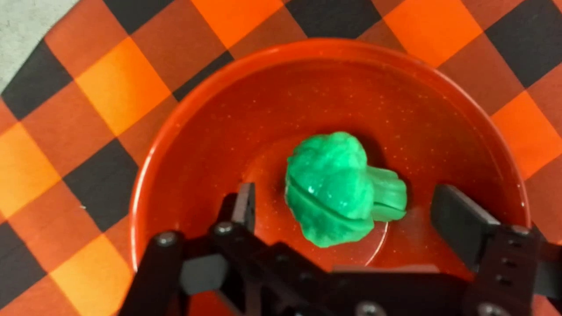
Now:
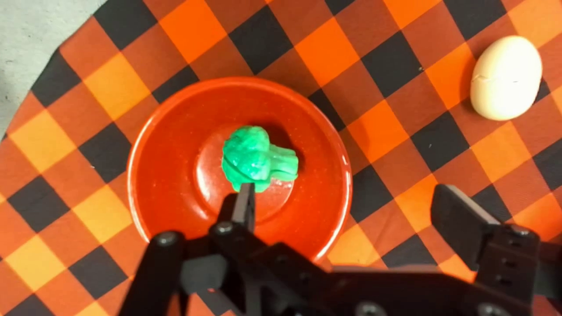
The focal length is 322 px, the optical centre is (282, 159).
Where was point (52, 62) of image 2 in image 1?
[34, 56]
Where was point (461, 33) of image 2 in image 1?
out of view
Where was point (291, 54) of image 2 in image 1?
[379, 29]
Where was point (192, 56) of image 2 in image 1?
[232, 38]
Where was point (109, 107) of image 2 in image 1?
[111, 117]
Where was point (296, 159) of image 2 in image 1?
[402, 184]
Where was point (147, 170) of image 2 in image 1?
[164, 208]
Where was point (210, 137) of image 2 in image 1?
[259, 157]
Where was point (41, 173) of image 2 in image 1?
[7, 218]
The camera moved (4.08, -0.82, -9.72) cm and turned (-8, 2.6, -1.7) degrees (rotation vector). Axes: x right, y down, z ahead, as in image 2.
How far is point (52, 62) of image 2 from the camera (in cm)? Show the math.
Match in image 1: (34, 56)
Lens distortion: small
Corrected for the turn = (34, 56) rotated by (8, -2.6, 1.7) degrees = (-2, -10)
Parallax in y = -10 - 62 = -72 px
Pixels from centre = -10 - 159 = -169 px
Depth = (focal length * move down - pixels from centre * move ahead) / parallax = (322 * (-0.82) - (-169) * (-9.72)) / (-72) = (-264.04 - 1642.68) / (-72) = -1906.72 / (-72) = 26.5 cm
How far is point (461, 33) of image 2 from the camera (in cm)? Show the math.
Match in image 1: out of view, so can't triangulate
Depth: about 26.8 cm
